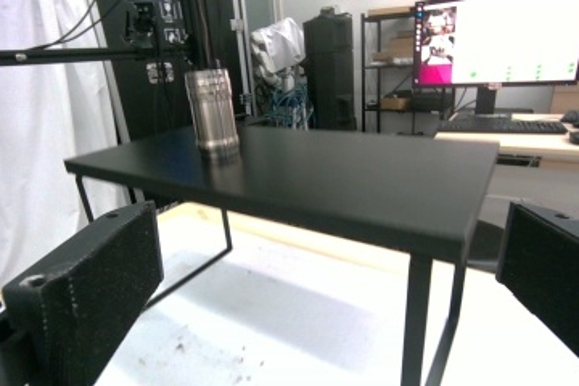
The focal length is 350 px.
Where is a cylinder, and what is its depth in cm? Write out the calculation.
Position in the image: (209, 90)
Endpoints: (193, 116), (233, 109)
Size in the image = sqrt((233 - 193)**2 + (116 - 109)**2) = 41 px
Physical size ~ 3.7 cm
Distance from the camera = focal length * physical size / size in the image = 350 * 3.7 / 41 = 31.6 cm
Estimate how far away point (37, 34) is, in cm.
153.8
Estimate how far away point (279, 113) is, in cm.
245.0
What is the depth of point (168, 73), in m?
2.039
